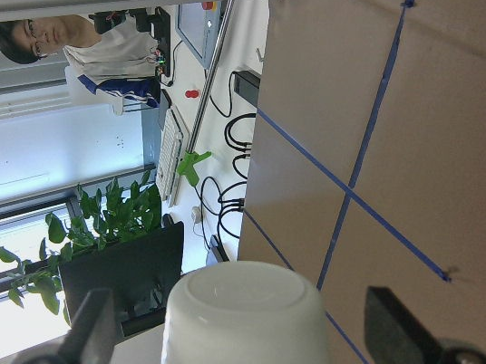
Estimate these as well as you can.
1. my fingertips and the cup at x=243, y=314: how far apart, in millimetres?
Approx. 28 mm.
